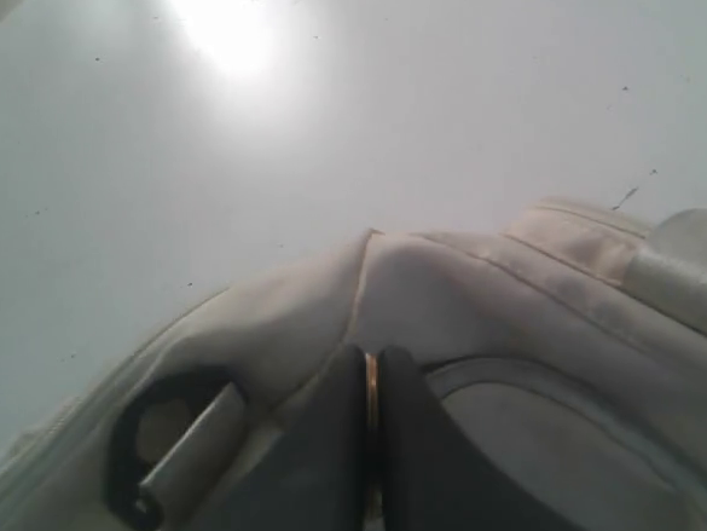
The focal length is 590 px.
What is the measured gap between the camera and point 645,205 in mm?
296

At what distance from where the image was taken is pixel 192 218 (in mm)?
444

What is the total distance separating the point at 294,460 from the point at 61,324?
443mm

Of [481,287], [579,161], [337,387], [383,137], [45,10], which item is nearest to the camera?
[337,387]

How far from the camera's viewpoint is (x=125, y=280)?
1.483 ft

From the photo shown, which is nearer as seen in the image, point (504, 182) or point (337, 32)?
point (504, 182)

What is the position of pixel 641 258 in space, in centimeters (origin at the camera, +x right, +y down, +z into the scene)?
(7.1, -0.2, 14.7)

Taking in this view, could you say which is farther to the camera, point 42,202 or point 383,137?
point 42,202

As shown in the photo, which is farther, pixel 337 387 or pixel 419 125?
pixel 419 125

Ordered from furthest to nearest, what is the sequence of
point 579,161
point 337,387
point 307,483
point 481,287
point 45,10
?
point 45,10
point 579,161
point 481,287
point 337,387
point 307,483

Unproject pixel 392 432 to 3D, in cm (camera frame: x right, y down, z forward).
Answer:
(0.6, 2.4, 8.9)

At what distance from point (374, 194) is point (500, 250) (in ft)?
0.71

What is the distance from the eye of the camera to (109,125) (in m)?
0.54

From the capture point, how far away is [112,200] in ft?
1.63

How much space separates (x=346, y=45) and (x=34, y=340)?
32.9 cm

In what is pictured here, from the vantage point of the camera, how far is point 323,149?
0.41 m

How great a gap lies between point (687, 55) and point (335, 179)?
0.706ft

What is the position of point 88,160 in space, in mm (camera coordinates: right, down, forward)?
(-235, -94, 534)

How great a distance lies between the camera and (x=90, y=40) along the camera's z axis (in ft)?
2.03

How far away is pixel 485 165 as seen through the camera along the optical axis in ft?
1.14

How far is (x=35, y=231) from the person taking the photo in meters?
0.53

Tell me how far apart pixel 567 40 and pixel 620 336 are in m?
0.26

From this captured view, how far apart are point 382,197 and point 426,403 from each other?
28.5cm
